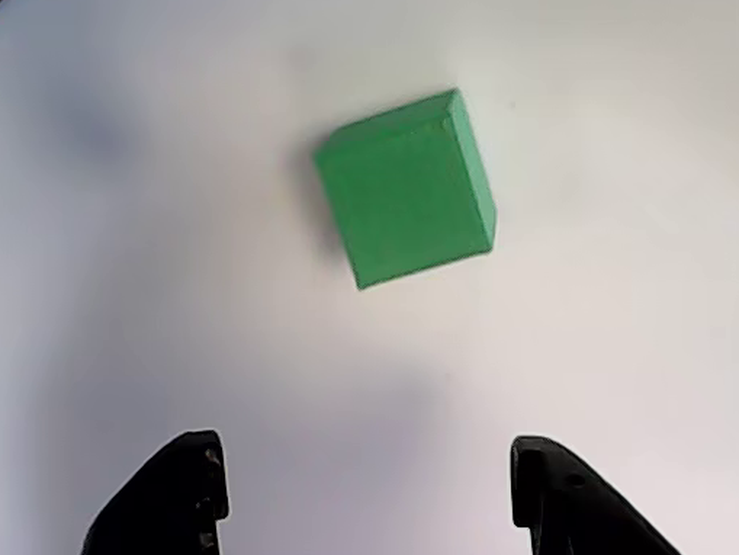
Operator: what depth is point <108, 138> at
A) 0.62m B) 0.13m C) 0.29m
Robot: B
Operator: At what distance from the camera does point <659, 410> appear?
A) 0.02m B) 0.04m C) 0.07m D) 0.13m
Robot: D
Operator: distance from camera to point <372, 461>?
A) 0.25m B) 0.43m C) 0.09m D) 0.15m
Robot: D
